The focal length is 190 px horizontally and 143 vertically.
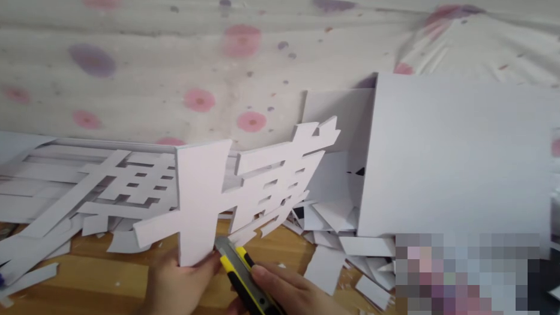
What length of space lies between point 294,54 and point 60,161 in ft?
2.097

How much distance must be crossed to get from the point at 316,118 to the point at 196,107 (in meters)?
0.297

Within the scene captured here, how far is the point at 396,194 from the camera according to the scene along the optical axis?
44.0 cm

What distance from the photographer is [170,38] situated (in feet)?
1.036

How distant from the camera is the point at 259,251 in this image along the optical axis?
38.0 centimetres

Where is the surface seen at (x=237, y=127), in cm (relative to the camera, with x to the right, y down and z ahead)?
(-11.2, -10.6, 48.3)

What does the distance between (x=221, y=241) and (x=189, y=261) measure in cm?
4.3

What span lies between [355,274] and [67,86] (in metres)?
0.791

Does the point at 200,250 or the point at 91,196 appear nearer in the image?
the point at 200,250

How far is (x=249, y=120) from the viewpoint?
47.2 centimetres

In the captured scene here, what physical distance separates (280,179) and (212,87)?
1.079 feet

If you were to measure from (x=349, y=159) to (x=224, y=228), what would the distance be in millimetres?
423

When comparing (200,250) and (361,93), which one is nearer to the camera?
(200,250)

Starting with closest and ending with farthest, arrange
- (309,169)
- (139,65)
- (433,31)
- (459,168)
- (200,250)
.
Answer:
(200,250) < (309,169) < (139,65) < (433,31) < (459,168)

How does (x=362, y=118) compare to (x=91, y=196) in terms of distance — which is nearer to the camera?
(x=91, y=196)

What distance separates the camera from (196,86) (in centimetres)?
39.2

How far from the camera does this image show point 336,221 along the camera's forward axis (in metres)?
0.434

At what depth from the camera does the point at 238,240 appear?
279 mm

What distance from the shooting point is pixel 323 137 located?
0.264 m

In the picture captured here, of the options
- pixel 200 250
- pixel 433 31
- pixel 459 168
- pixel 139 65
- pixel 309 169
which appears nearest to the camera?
pixel 200 250

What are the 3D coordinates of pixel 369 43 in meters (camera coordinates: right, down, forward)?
(0.165, -0.287, 0.379)

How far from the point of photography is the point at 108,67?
33.3cm

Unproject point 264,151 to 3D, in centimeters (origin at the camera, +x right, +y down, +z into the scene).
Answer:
(-1.6, -0.8, 18.1)
